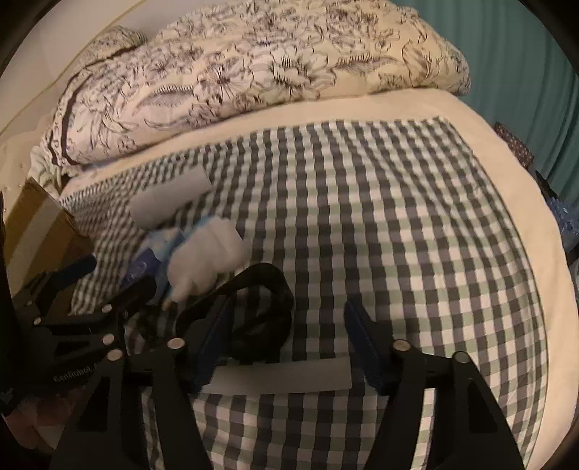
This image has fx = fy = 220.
What's the distance to the surface at 149,327 from the camera position (inches)? -> ~6.4 inches
From this vantage point, how far off is the surface at 415,84 (inches)? -> ~11.9 inches
Depth estimate for the surface at 328,202, please. In inches, please. -> ~7.5 inches
How far back is the surface at 332,278 relative to the surface at 346,419, as seen by the camera (inches)? -> ~2.1 inches
Compute the depth of the surface at 408,118 in camera coordinates. In inches, please. -> ~9.9 inches
